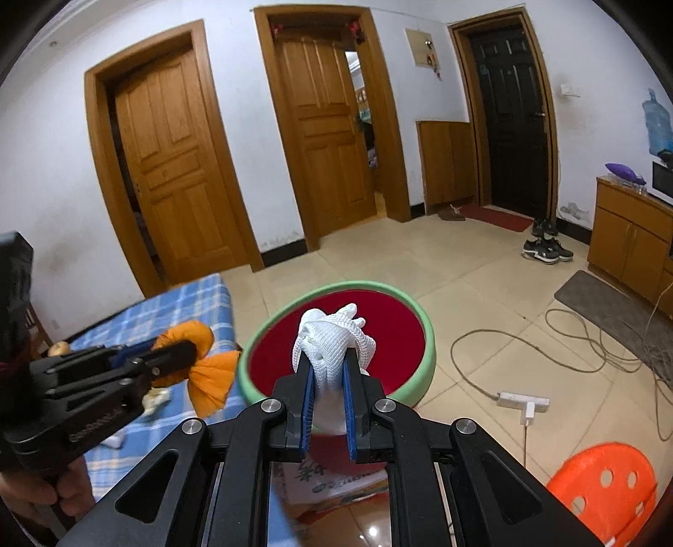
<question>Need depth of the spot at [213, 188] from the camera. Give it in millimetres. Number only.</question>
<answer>1697</answer>
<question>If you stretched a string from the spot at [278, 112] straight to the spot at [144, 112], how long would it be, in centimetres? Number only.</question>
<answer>111.7</answer>
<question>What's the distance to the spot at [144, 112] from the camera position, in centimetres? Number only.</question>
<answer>126.4</answer>
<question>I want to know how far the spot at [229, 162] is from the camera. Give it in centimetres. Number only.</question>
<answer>148.3</answer>
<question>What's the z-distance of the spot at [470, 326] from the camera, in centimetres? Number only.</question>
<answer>96.6</answer>
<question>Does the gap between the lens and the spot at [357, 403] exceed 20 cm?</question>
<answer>no</answer>
